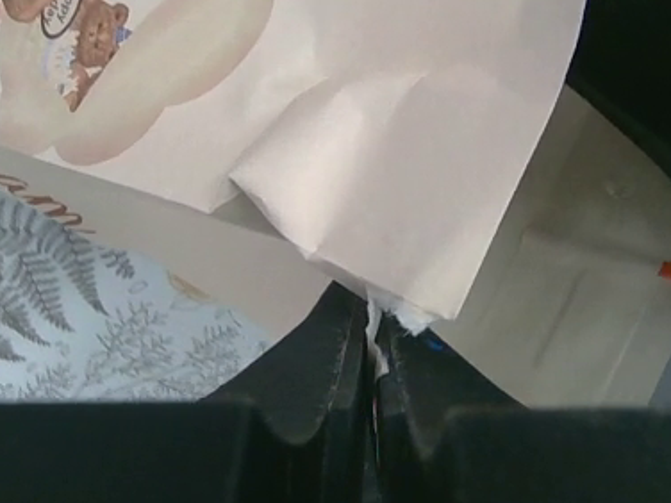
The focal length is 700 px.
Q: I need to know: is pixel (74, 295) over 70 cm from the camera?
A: No.
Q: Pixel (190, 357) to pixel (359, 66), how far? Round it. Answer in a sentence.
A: That's roughly 29 cm.
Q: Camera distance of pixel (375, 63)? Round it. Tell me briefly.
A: Roughly 12 cm from the viewpoint.
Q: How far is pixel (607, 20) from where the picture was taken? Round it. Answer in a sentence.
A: That's 17 cm.
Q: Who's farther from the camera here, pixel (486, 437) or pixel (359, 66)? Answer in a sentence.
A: Pixel (359, 66), it's more distant.
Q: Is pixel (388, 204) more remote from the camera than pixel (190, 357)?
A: No.
